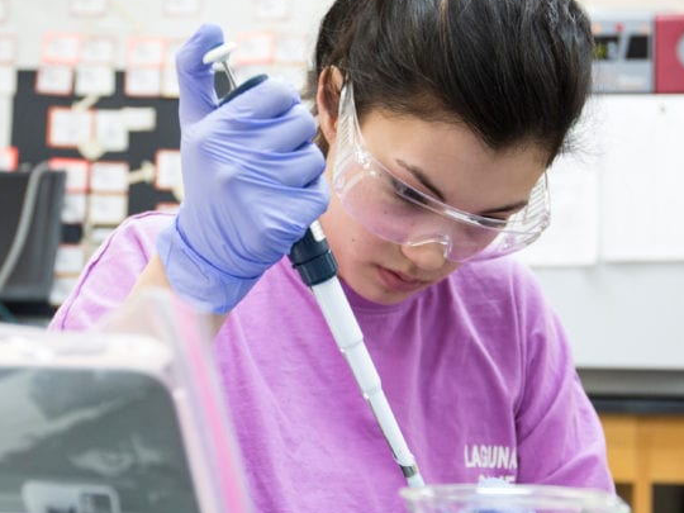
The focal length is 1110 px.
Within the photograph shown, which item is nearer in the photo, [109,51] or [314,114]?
[314,114]

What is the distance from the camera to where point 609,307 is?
2162 mm

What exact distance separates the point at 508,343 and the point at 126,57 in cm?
165

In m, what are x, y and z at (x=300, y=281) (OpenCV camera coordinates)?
(-0.05, 0.03, 1.21)

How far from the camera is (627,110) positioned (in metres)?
2.21

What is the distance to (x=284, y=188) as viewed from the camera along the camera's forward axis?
0.95 metres

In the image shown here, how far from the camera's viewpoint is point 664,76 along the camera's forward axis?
222cm

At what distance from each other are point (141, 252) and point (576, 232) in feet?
4.08

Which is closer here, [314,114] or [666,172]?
[314,114]

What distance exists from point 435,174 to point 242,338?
290 millimetres

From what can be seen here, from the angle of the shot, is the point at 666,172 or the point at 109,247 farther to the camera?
the point at 666,172

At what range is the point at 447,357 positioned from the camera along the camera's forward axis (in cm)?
124

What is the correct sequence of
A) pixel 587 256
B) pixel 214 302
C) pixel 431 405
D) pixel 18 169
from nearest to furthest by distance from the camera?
1. pixel 214 302
2. pixel 431 405
3. pixel 587 256
4. pixel 18 169

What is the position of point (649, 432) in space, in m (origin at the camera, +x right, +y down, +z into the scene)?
(0.56, 0.32, 2.04)

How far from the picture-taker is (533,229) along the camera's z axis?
1.09 m

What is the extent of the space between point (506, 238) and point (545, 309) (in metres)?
0.27

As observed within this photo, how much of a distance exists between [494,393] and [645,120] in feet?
3.76

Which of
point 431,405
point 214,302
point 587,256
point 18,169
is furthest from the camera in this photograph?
point 18,169

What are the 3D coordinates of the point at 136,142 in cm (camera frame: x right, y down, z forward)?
(-49, -27, 263)

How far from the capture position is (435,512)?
1.78 feet

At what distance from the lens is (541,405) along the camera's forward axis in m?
1.26

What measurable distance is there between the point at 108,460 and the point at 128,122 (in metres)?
2.23

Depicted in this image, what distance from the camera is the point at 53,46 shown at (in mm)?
2661
